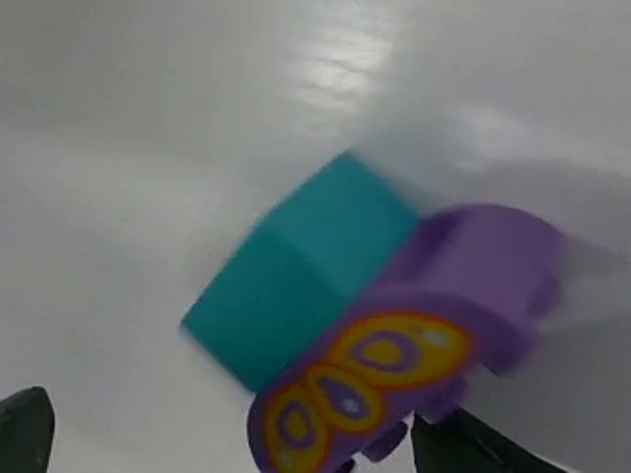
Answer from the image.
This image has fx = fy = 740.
Q1. Which direction, left or right, aligns the end effector with the butterfly-printed purple brick at (468,270)?
A1. Right

Q2. With respect to the gripper, is the teal brick at (298,270) located on the left or on the right?
A2. Right

